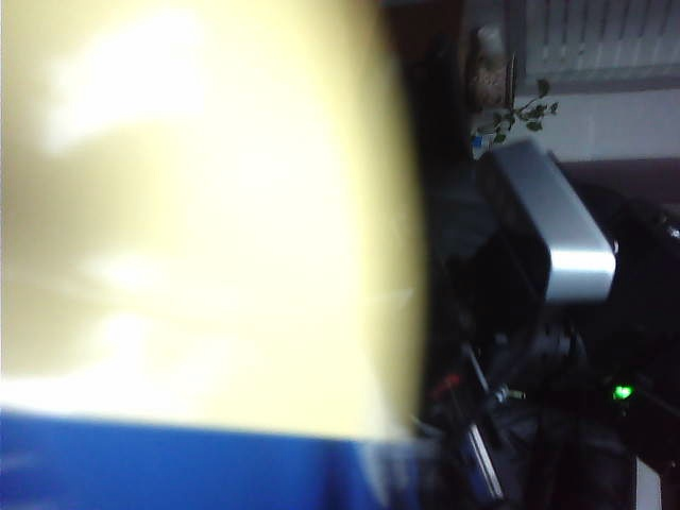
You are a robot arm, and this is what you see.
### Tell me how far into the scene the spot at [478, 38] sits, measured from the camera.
Roughly 1031 millimetres from the viewpoint.

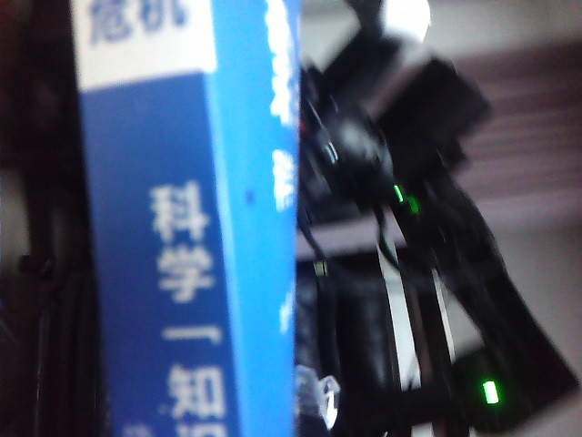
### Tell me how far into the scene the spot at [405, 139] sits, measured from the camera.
Roughly 292 millimetres from the viewpoint.

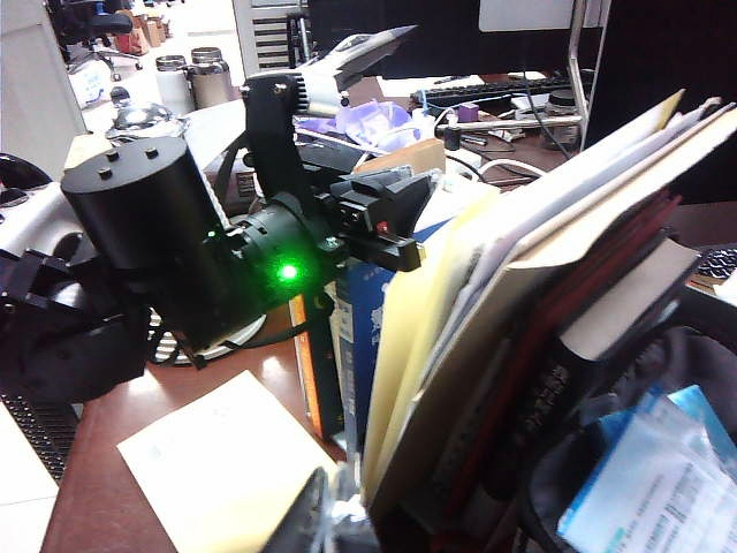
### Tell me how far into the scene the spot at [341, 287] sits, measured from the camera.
Roughly 368 millimetres from the viewpoint.

